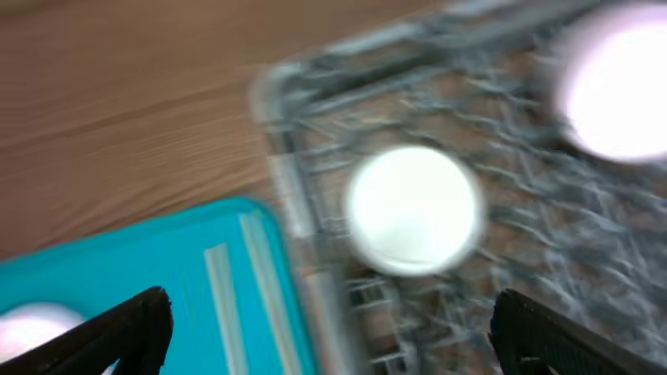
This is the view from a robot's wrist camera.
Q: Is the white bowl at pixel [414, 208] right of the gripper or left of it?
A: right
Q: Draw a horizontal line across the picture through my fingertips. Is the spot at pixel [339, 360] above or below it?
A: below
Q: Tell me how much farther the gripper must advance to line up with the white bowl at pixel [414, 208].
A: 15.2 cm
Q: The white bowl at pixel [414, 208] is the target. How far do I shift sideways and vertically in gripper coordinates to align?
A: right by 6.2 cm, then down by 4.9 cm
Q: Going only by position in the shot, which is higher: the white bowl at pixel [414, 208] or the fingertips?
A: the white bowl at pixel [414, 208]
